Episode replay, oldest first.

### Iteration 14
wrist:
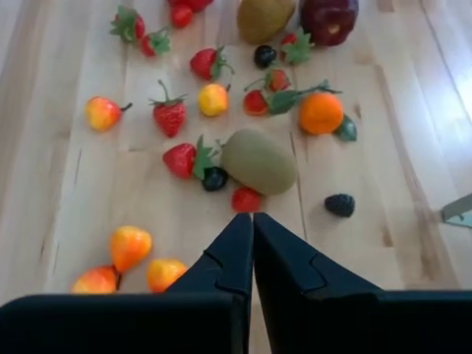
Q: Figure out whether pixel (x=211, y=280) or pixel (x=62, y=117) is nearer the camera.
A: pixel (x=211, y=280)

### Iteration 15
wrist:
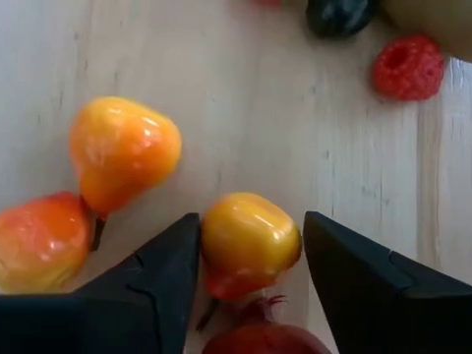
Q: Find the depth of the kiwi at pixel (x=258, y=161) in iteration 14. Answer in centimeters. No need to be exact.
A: 28
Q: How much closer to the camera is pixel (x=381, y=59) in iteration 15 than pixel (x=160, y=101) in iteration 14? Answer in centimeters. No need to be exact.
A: 21

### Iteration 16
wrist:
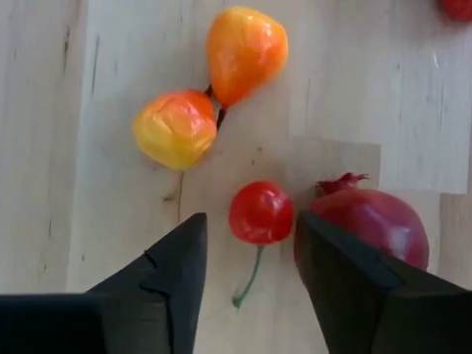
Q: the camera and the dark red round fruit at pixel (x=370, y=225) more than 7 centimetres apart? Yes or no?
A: Yes
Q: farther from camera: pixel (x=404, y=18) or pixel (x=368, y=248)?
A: pixel (x=404, y=18)
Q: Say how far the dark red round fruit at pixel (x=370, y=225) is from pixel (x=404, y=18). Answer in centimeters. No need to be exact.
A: 10

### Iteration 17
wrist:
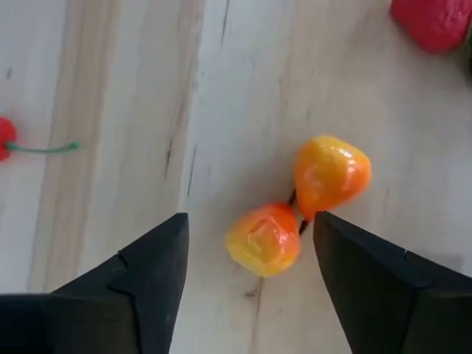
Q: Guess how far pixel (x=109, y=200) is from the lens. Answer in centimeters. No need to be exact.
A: 16
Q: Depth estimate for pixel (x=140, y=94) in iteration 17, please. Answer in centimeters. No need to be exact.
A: 16
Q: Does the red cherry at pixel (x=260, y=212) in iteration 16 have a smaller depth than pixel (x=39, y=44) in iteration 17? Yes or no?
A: Yes

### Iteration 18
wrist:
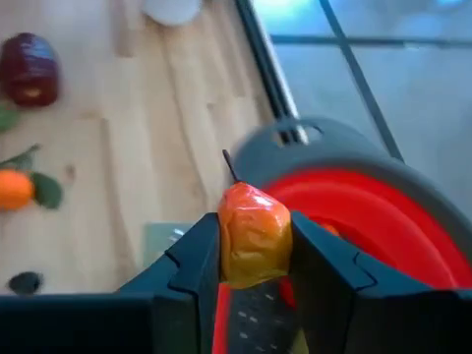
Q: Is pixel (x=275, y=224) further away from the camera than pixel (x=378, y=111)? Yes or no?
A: No
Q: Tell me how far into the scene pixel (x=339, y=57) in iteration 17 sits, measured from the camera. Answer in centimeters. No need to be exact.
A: 16
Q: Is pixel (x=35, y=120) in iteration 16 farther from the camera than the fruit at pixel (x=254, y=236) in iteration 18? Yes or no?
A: Yes
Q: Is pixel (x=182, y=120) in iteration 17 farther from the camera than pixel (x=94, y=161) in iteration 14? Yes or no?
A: No
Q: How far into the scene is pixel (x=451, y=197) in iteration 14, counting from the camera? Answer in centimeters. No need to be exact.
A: 34
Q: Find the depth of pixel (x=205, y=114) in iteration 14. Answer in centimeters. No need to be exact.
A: 33
